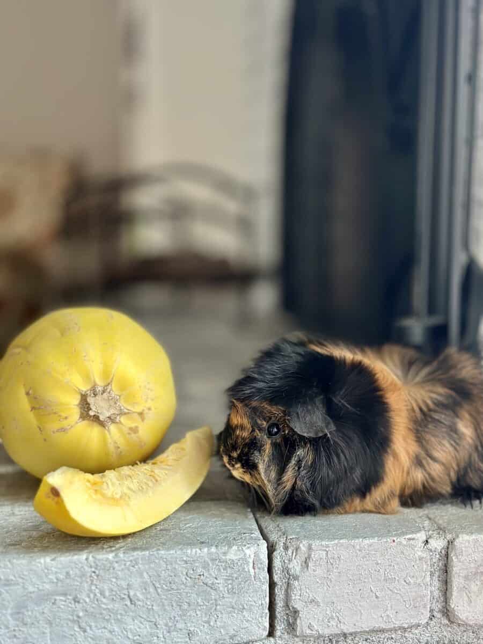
The span of the brick seen at (346,573) from edge to edge is 10.0 cm.
From the viewpoint of this photo, the brick seen at (346,573) is 58.2 cm away.
